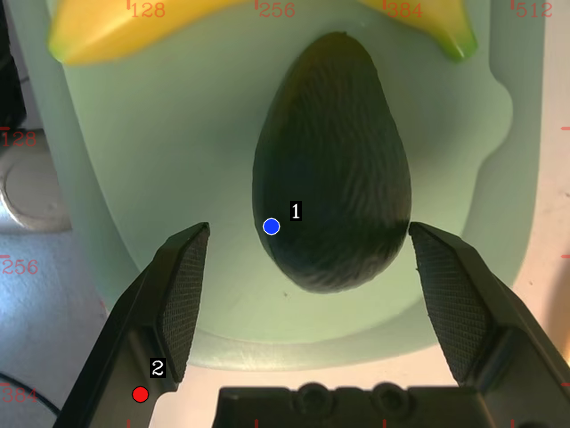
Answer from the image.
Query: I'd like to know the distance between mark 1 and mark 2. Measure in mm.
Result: 57 millimeters
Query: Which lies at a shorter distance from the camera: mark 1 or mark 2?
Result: mark 2
